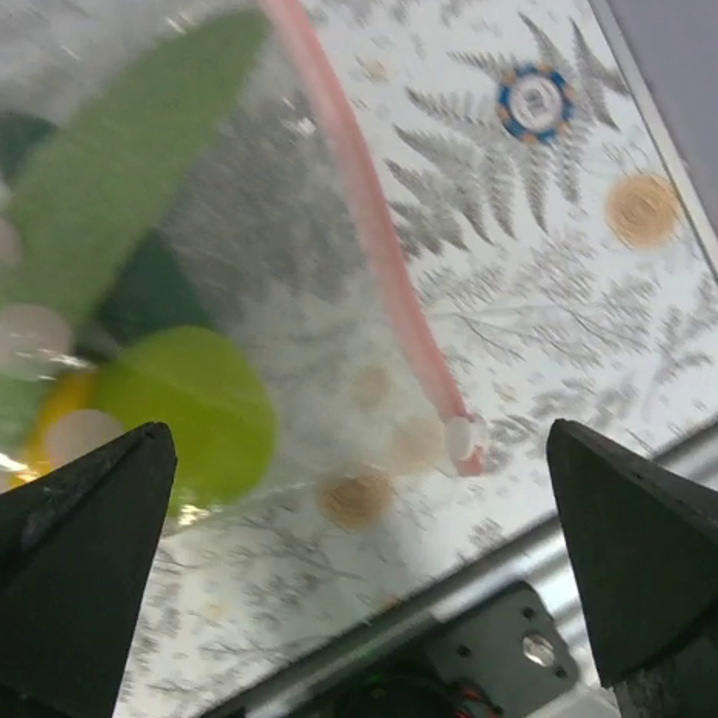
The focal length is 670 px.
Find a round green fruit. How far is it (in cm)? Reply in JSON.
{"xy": [177, 380], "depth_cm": 24.0}
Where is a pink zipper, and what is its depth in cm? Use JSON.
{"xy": [382, 252], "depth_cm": 34.3}
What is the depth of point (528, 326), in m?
0.355
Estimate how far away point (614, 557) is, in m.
0.112
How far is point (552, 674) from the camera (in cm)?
35.8
